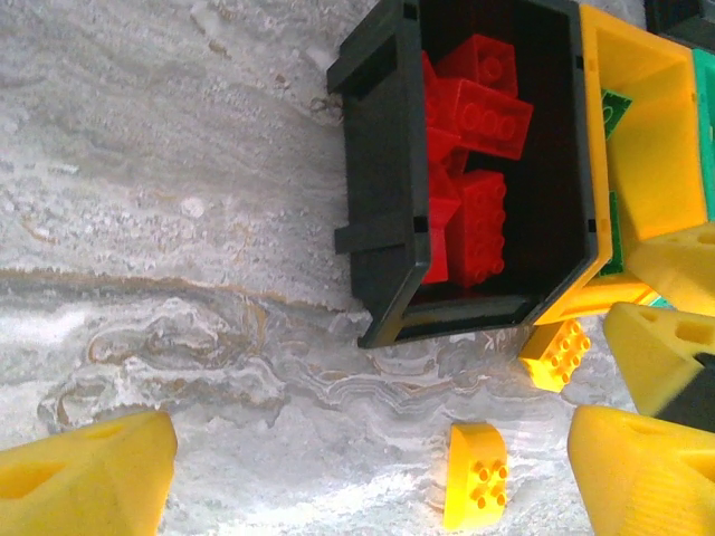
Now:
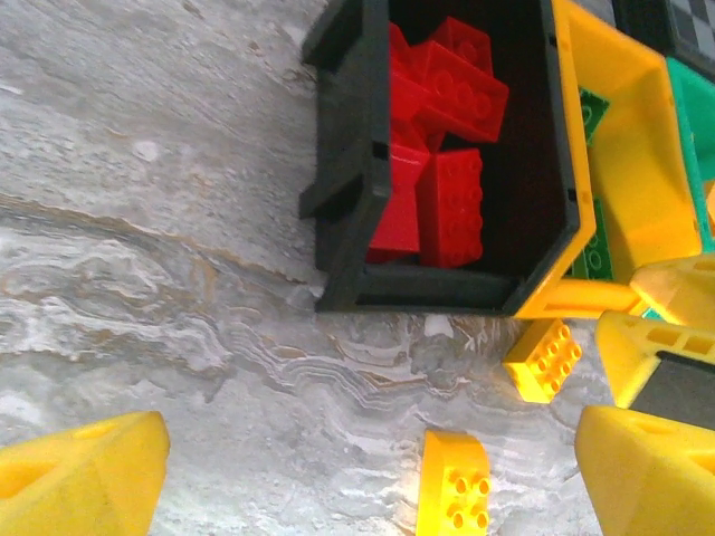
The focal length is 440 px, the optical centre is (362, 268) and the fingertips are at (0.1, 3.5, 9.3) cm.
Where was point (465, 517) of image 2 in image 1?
[487, 499]
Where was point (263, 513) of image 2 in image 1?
[321, 509]
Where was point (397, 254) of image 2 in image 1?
[428, 285]
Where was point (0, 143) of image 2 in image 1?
[67, 223]
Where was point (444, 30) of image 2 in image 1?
[469, 46]
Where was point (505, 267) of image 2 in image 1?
[526, 286]
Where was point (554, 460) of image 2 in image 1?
[561, 435]
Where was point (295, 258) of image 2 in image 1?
[334, 289]
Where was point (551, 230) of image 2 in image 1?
[570, 259]
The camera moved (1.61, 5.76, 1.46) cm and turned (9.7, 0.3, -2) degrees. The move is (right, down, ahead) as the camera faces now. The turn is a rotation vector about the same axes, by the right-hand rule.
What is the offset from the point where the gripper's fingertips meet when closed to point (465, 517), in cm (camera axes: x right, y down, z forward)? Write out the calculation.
Same point in image 1: (487, 499)
Lens distortion: small
Corrected for the turn = (487, 499) rotated by (-9.7, -0.3, 2) degrees = (488, 609)
Shift in y = 609 - 517 = 92 px
Pixels from centre = 609 - 268 = 341 px
Depth = (focal length * move down - pixels from centre * move ahead) / shift = (440 * 5.76 - 341 * 1.46) / 92 = (2534.4 - 497.86) / 92 = 2036.54 / 92 = 22.1 cm
Right of the camera: about 5.2 cm
Down from the camera: about 12.7 cm
From the fingertips = (right, down, depth) - fingertips = (5.2, 12.7, 22.1) - (0.1, 3.5, 9.3) = (5.1, 9.2, 12.8) cm
Between the fingers? no
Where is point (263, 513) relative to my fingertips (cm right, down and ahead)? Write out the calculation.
Same point in image 1: (321, 509)
Lens distortion: small
Corrected for the turn = (321, 509) rotated by (-9.7, -0.3, 2) degrees = (303, 615)
Shift in y = 615 - 513 = 102 px
Pixels from centre = 615 - 268 = 347 px
Depth = (focal length * move down - pixels from centre * move ahead) / shift = (440 * 5.76 - 347 * 1.46) / 102 = (2534.4 - 506.62) / 102 = 2027.78 / 102 = 19.9 cm
Right of the camera = (x - centre x) * depth / focal length = (263 - 362) * 19.9 / 440 = -4.5 cm
Down from the camera = (y - centre y) * depth / focal length = (513 - 268) * 19.9 / 440 = 11.1 cm
From the fingertips = (right, down, depth) - fingertips = (-4.5, 11.1, 19.9) - (0.1, 3.5, 9.3) = (-4.6, 7.6, 10.6) cm
Between the fingers? no
